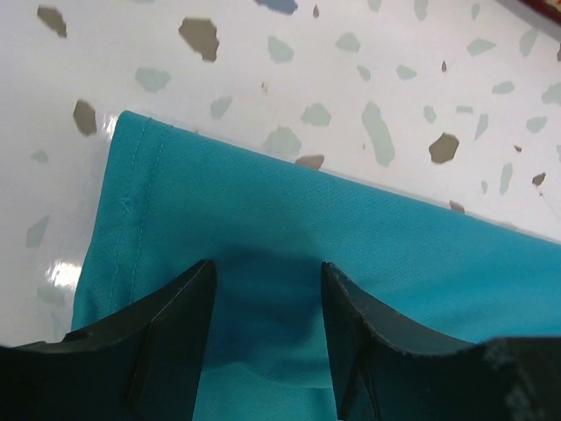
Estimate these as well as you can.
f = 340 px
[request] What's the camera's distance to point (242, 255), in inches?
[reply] roughly 6.0 inches
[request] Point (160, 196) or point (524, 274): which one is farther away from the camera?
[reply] point (524, 274)
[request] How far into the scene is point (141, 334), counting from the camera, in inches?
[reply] roughly 2.9 inches
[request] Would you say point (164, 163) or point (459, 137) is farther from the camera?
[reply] point (459, 137)
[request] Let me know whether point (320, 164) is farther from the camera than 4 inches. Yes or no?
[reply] yes
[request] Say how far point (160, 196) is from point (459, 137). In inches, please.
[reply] roughly 6.0 inches
